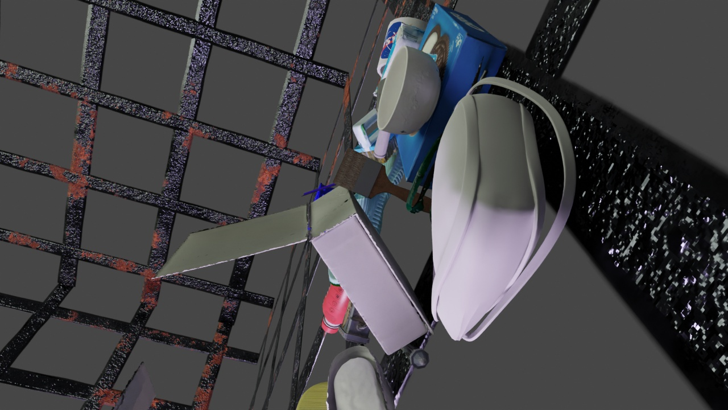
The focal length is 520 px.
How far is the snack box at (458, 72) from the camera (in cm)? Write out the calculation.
Edges: (471, 18), (408, 182)
Real span across the line of sight ≈ 24.3 cm
Span in pixels = √((471 - 408)² + (182 - 18)²) = 176 px
Distance = focal length × real span / span in pixels = 520 × 24.3 / 176 = 71.8 cm
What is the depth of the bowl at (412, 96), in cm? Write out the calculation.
Edges: (423, 52), (396, 134)
Real span across the line of sight ≈ 10.5 cm
Span in pixels = √((423 - 396)² + (134 - 52)²) = 86 px
Distance = focal length × real span / span in pixels = 520 × 10.5 / 86 = 63.5 cm
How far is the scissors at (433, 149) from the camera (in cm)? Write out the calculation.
Edges: (477, 74), (412, 212)
Real span across the line of sight ≈ 17.2 cm
Span in pixels = √((477 - 412)² + (212 - 74)²) = 153 px
Distance = focal length × real span / span in pixels = 520 × 17.2 / 153 = 58.5 cm
